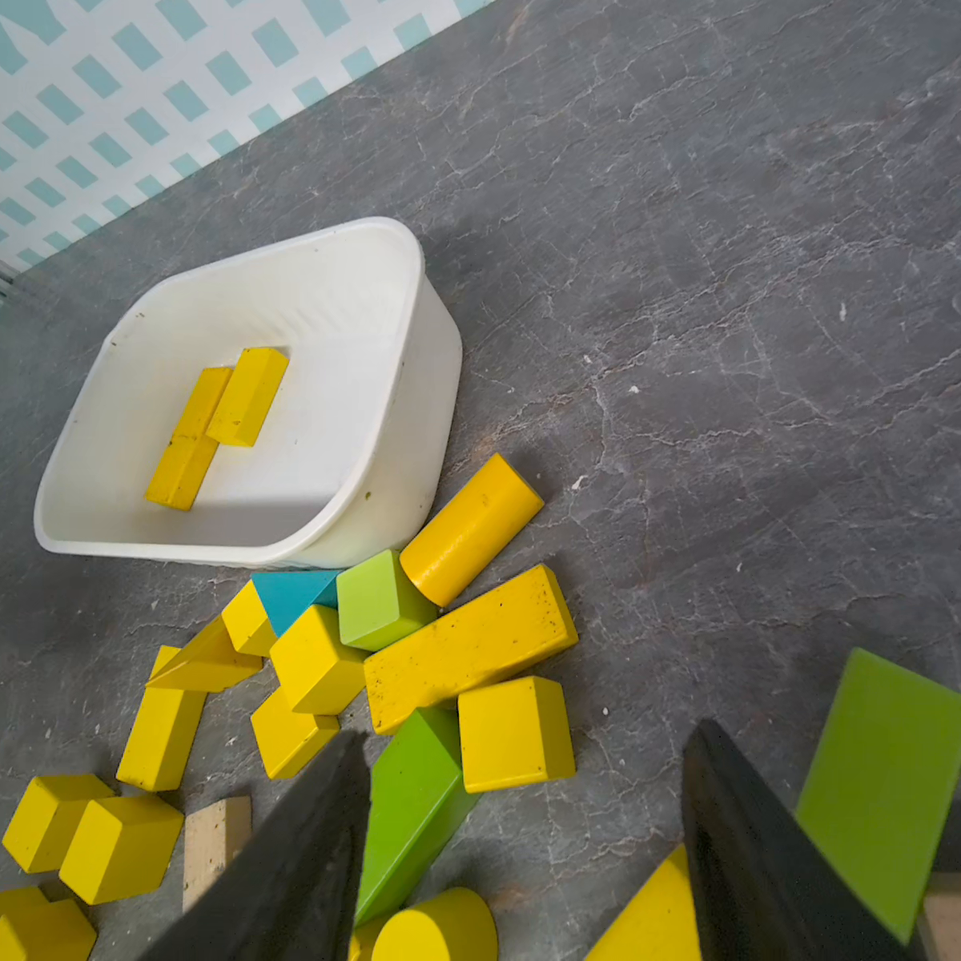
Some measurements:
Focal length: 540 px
Ranking the objects by how close they appear to the image's bottom edge, closest first, does the long yellow bar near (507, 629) rank above the yellow cylinder near (443, 929)?
No
In the camera view, does sliding the yellow cube near (127, 829) toward the yellow cylinder near (443, 929) mean moving it right or left?
Right
Is it wrong to say the yellow cylinder near (443, 929) isn't to the left of the yellow cube near (127, 829)?
No
